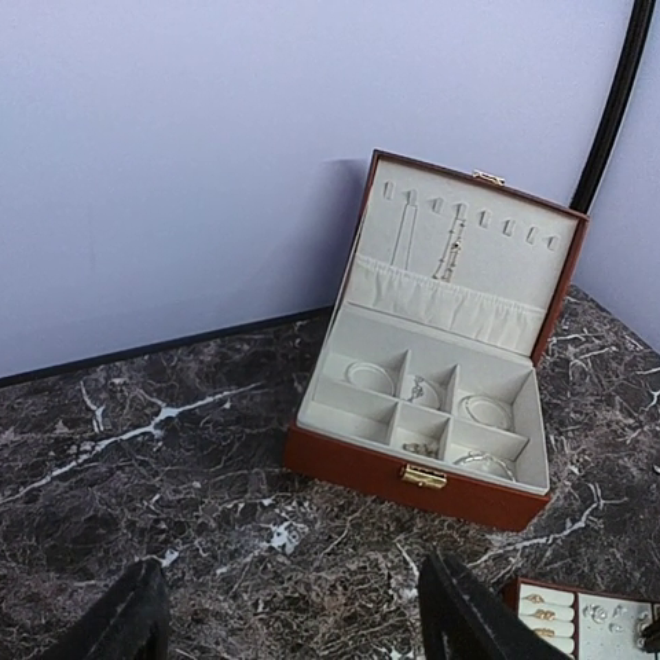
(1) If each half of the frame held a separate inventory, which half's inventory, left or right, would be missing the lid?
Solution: left
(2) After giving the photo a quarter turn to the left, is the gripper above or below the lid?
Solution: below
